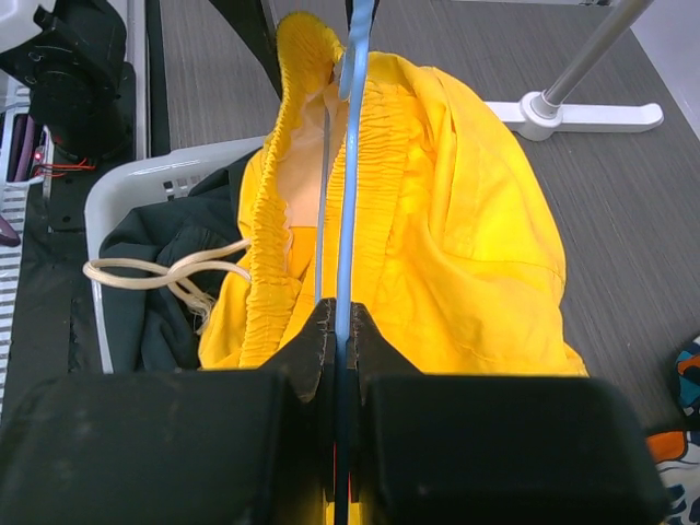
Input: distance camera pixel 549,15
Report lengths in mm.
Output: Approximately 657 millimetres.
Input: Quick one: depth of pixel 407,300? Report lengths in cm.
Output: It's about 25.1 centimetres away.
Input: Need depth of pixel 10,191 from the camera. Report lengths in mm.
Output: Close to 386 millimetres.
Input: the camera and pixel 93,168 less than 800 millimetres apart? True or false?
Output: true
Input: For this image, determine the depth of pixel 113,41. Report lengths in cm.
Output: Somewhere near 32.3 centimetres.
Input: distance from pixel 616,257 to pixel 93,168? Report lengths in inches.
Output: ~22.2 inches
